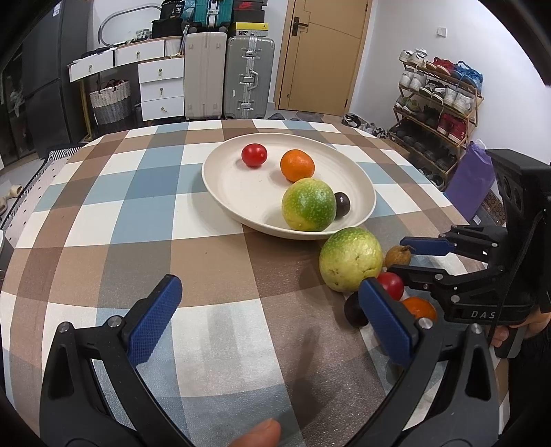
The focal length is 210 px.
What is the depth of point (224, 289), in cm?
14.8
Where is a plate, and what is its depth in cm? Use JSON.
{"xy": [249, 194], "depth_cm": 22.7}
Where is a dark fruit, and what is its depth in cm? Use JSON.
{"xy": [343, 202], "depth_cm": 20.3}
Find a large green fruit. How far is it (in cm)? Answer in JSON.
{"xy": [351, 257], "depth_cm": 13.0}
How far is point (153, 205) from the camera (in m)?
0.201
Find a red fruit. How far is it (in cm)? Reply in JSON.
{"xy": [391, 281], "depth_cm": 13.3}
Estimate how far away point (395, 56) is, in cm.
134.2
